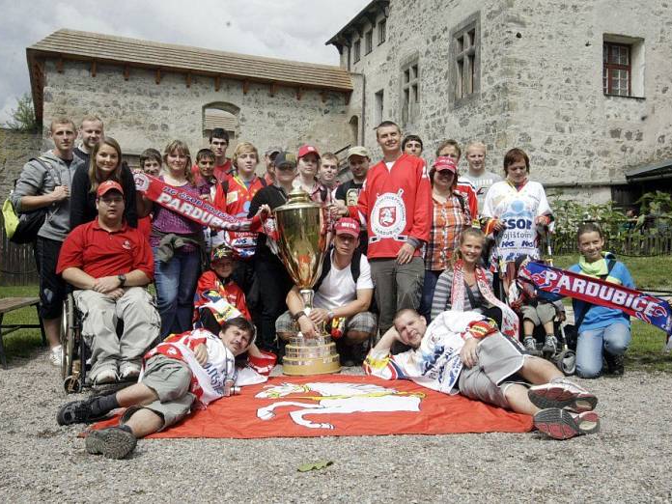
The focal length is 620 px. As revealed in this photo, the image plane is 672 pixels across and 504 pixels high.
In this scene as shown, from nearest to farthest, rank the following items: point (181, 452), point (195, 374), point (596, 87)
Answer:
point (181, 452), point (195, 374), point (596, 87)

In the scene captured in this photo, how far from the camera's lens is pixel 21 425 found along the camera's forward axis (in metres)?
3.74

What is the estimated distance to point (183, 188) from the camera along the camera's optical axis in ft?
17.4

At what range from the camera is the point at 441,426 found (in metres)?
3.58

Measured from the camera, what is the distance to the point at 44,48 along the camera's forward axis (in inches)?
725

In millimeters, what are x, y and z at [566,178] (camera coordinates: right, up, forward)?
(5286, 1696, 14215)

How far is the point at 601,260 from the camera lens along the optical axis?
5.35 m

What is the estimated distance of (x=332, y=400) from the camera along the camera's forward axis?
13.7 feet

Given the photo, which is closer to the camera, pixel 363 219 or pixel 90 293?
pixel 90 293

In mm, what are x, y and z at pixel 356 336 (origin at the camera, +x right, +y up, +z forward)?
(184, -751, 5482)

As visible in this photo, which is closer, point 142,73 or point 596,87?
point 596,87

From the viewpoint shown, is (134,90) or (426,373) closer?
(426,373)

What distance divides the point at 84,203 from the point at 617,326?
14.3ft

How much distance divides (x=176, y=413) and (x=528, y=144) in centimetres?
1205

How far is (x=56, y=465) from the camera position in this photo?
2970 millimetres

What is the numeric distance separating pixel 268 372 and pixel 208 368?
1.03m

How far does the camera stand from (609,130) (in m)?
14.6

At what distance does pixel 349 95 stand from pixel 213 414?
2013 centimetres

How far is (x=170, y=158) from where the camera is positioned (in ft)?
17.6

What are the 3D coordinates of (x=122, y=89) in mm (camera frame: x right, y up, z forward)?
(-6880, 5233, 19780)

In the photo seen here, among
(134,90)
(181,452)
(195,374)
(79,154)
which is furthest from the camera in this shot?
(134,90)

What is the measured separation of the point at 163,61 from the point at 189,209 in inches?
649

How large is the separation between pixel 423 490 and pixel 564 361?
9.54 ft
